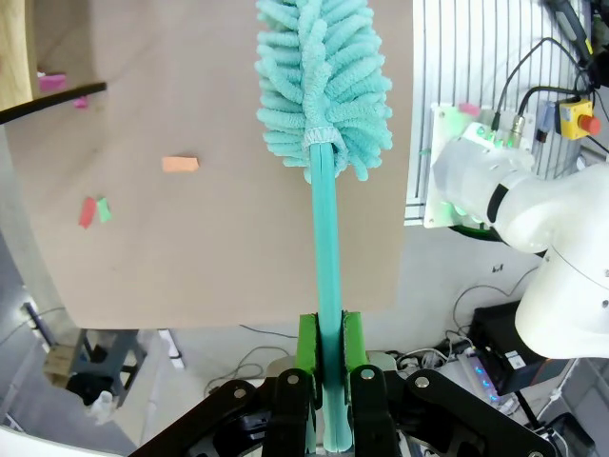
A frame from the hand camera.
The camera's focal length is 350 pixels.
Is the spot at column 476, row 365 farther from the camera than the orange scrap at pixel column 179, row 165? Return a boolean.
True

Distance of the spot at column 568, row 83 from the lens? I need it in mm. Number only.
537

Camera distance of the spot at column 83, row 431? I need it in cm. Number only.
207.3

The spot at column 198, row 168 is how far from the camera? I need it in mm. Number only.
431

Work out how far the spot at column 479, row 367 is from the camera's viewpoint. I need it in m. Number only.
1.791

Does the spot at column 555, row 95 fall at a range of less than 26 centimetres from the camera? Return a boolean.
False

